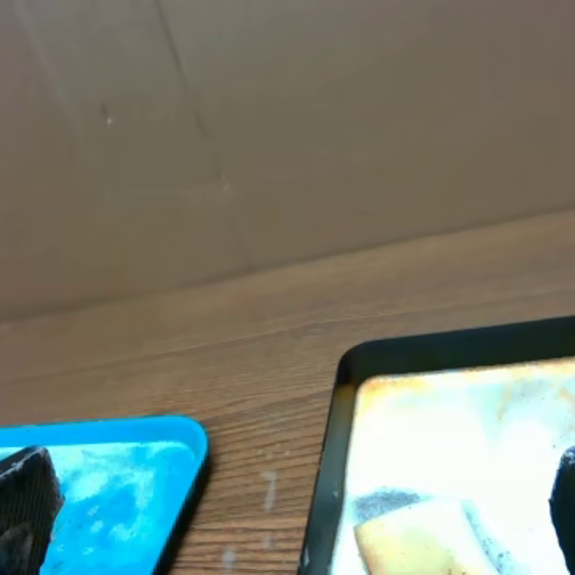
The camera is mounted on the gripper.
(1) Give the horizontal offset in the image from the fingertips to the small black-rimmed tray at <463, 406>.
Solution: About 105 mm to the right.
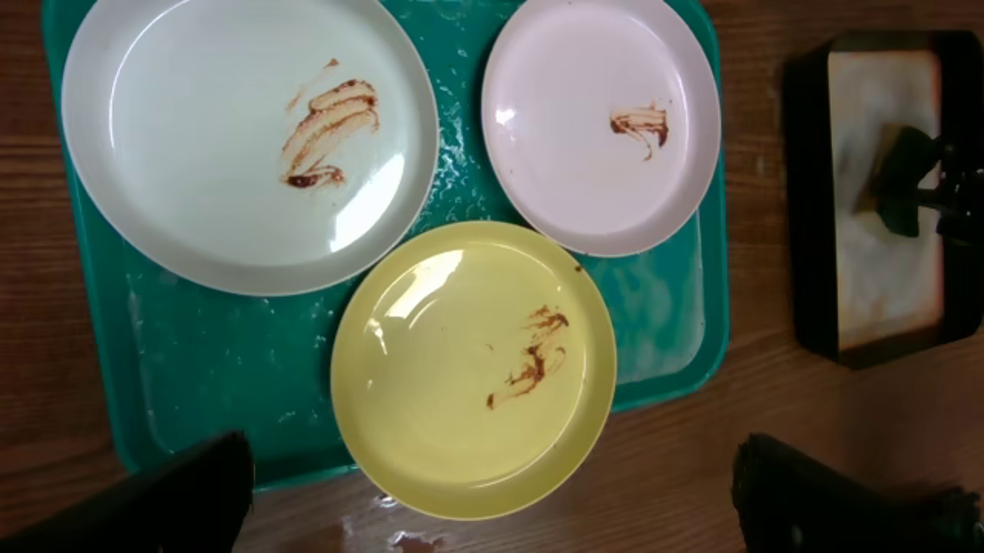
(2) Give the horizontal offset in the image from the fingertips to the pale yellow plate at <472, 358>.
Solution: About 13 mm to the left.
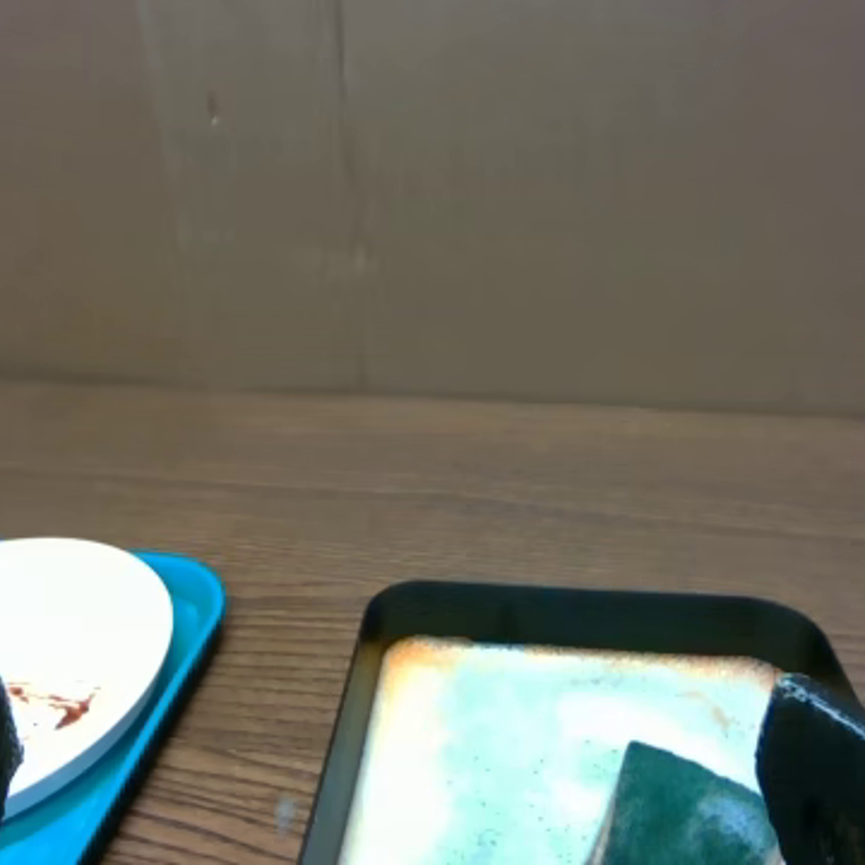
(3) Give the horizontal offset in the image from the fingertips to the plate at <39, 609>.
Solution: About 184 mm to the left.
